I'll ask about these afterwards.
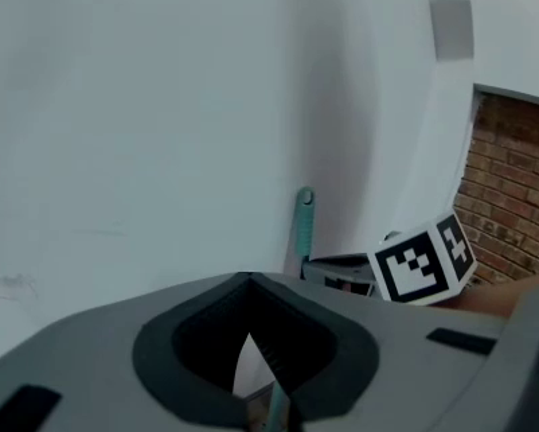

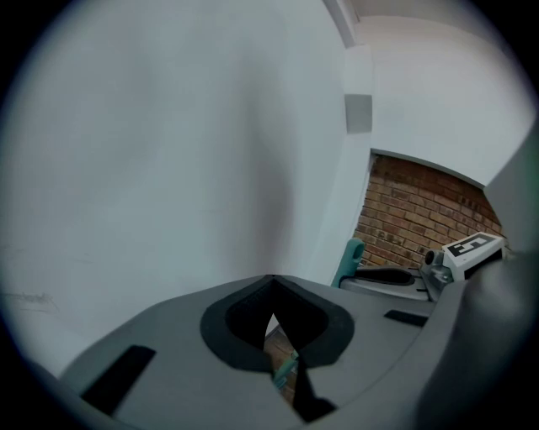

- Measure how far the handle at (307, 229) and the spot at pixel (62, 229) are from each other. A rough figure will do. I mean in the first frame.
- 300 millimetres
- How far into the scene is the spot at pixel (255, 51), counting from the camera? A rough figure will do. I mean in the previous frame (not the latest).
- 153 millimetres
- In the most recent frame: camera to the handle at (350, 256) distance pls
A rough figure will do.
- 133 millimetres
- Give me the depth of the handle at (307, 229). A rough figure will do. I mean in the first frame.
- 316 millimetres
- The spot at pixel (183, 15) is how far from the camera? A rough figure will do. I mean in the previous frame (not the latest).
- 101 millimetres
